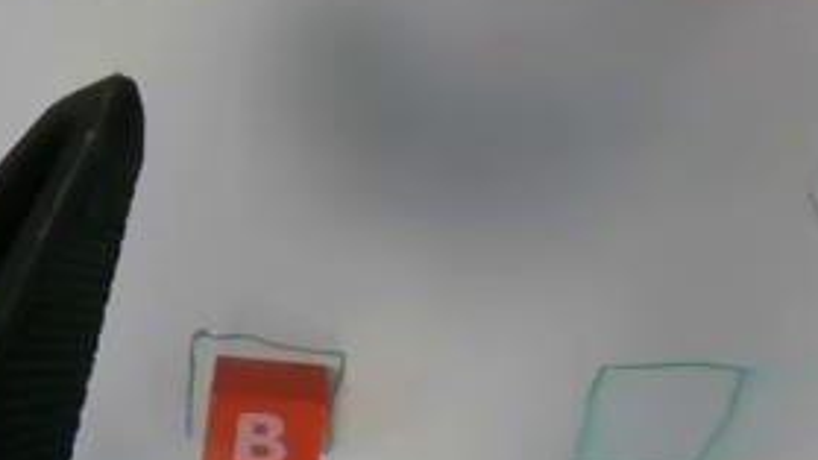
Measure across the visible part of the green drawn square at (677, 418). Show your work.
True size ≈ 4.3 cm
Endpoints: (584, 418), (731, 418)
Apparent size = 731 - 584 = 147 px
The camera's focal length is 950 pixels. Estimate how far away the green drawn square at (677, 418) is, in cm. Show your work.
Depth = focal length * true size / apparent size = 950 * 4.3 / 147 = 27.8 cm
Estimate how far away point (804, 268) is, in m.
0.25
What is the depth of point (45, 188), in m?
0.10
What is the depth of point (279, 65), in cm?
21.3
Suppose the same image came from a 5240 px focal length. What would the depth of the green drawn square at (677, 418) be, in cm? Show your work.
Depth = focal length * true size / apparent size = 5240 * 4.3 / 147 = 153.3 cm
